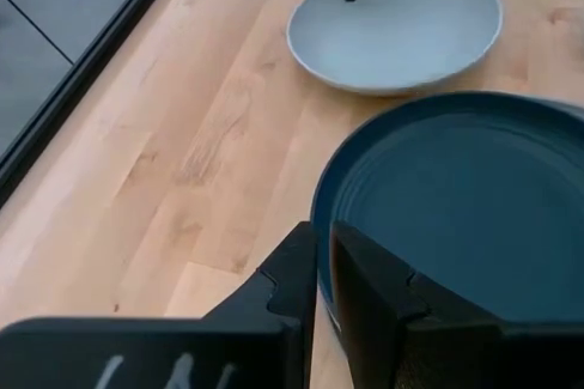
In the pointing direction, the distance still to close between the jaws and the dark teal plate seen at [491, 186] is 146 mm.
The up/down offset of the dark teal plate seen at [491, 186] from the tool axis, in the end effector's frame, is 38 mm down.
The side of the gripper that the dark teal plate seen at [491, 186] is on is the right.
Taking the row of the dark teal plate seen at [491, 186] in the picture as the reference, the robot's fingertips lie below it.
